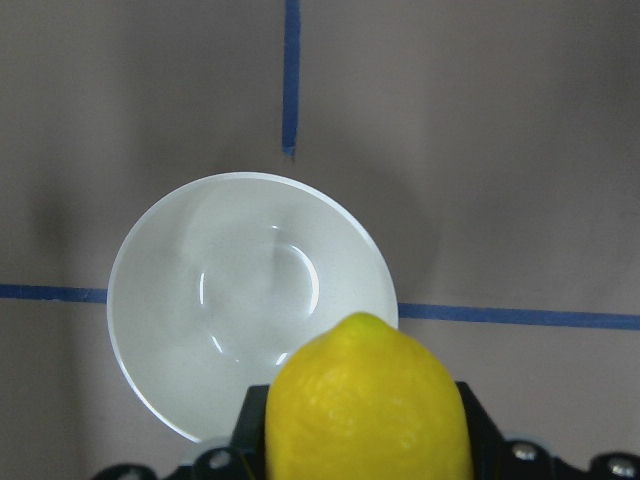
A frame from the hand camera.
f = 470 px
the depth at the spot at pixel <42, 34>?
approximately 29.5 cm
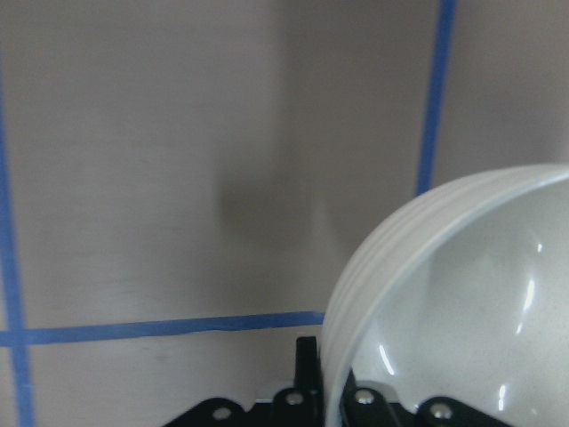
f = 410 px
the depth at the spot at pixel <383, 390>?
approximately 12.7 cm
